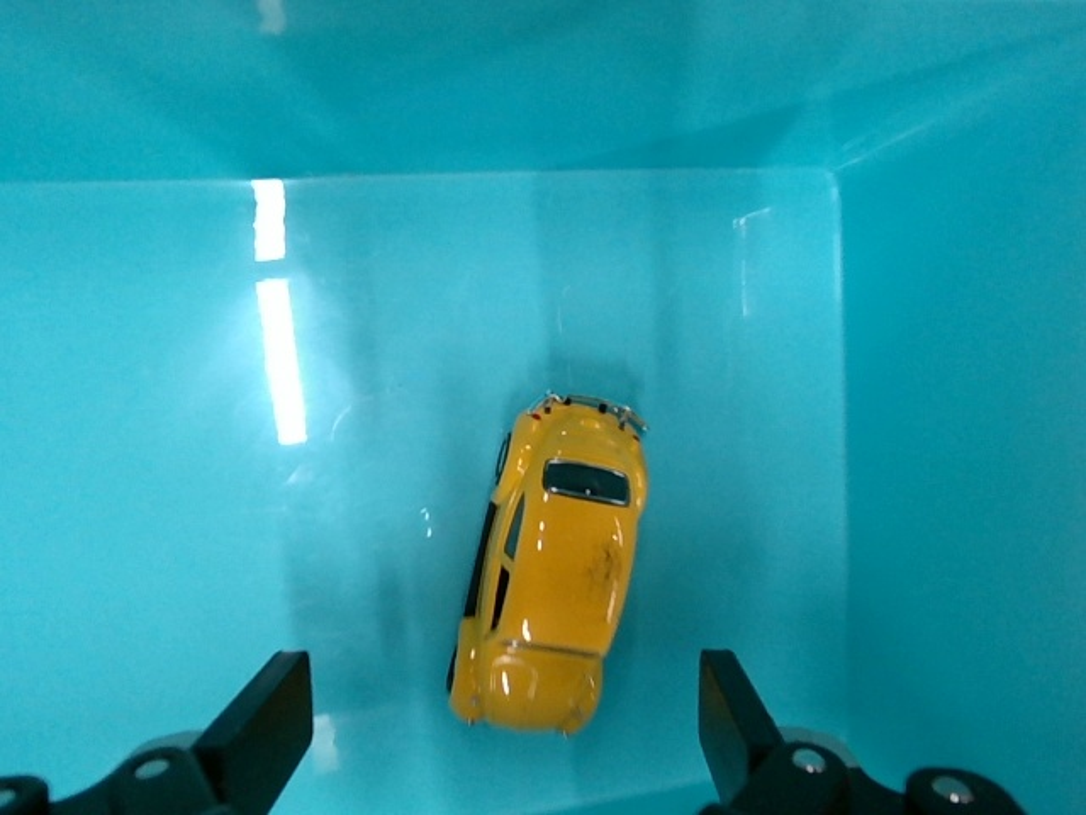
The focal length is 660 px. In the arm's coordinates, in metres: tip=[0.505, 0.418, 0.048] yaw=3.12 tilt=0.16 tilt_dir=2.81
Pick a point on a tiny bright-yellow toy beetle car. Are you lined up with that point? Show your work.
Tiny bright-yellow toy beetle car: at (552, 569)
Going straight down, the gripper lands at: (503, 644)
Gap right in the image ≈ 0.014 m
Gap up in the image ≈ 0.020 m
Image right, in the arm's axes = (cos(yaw), sin(yaw)) = (cos(3.12), sin(3.12)) = (-1.000, 0.022)
Image up, in the arm's axes = (-sin(yaw), cos(yaw)) = (-0.022, -1.000)
Move = gap right × image right + gap up × image up = 0.014 × (-1.000, 0.022) + 0.020 × (-0.022, -1.000) = (-0.014, -0.020) m
Goal = tip + move = (0.505, 0.418) + (-0.014, -0.020) = (0.491, 0.398) m
Distance to move = √((-0.014)² + (-0.020)²) = 0.024 m
Lined up (within 0.02 m)? 0.024 ≥ 0.02, so no
